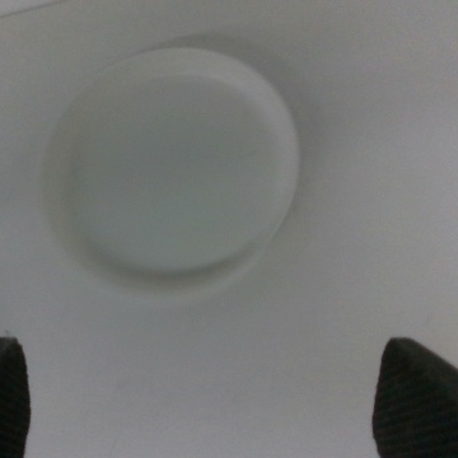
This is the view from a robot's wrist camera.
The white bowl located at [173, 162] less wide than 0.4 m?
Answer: yes
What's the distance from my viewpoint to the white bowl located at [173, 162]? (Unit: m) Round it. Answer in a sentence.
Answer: Seen from the camera, the white bowl located at [173, 162] lies at a depth of 0.42 m.
